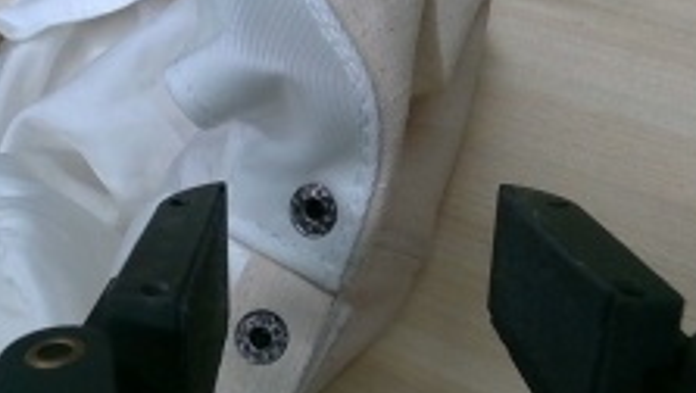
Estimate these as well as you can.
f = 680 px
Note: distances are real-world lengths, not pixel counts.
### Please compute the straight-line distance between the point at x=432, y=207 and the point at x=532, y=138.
~35 mm

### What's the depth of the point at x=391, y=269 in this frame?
~168 mm

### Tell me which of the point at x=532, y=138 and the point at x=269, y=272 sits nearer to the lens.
the point at x=269, y=272

